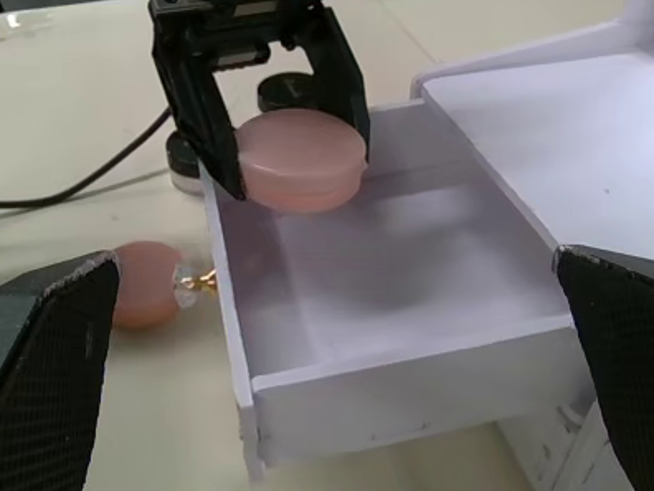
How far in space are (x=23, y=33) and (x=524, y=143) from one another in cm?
54.2

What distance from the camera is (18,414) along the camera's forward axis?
6.4cm

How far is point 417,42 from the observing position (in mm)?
610

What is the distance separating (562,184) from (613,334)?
0.174 meters

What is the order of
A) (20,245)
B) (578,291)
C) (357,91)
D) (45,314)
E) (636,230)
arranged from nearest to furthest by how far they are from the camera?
(45,314) → (578,291) → (636,230) → (357,91) → (20,245)

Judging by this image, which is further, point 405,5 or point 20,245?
point 405,5

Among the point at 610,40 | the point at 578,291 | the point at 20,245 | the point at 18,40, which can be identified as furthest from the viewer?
the point at 18,40

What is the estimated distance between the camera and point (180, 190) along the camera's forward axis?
1.427 ft

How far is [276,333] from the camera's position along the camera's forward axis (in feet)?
0.838

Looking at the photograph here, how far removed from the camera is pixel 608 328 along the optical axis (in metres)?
0.093

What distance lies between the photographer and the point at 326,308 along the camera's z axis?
264 mm

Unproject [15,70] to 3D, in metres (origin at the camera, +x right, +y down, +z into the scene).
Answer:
(-0.279, -0.157, 0.561)

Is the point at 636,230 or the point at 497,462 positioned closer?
the point at 636,230

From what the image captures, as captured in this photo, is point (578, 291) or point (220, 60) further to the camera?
point (220, 60)

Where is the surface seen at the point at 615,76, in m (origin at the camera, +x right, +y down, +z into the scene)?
(0.137, -0.081, 0.316)

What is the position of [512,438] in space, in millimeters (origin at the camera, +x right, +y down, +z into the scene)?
(83, 86, 303)

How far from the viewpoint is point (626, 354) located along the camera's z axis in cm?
8.8

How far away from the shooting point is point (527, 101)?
0.298 meters

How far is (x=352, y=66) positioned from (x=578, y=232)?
114 millimetres

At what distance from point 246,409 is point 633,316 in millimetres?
124

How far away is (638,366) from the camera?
85mm

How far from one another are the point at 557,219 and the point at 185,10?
6.29 inches

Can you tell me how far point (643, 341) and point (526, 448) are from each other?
22.8 centimetres
